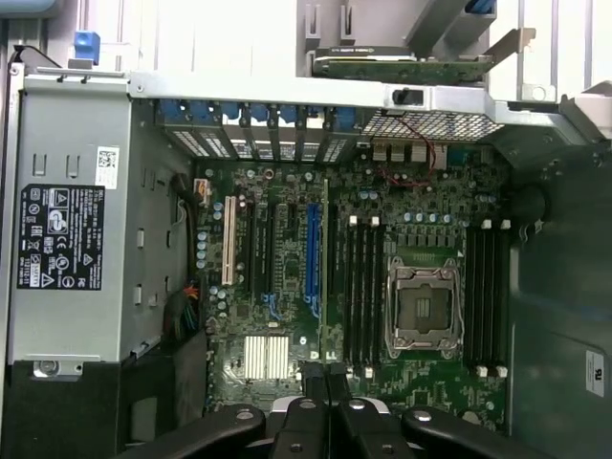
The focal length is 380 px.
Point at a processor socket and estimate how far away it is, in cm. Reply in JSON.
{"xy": [424, 319], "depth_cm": 38.2}
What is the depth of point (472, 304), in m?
0.385
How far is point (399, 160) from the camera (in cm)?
37.1
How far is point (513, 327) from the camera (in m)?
0.380
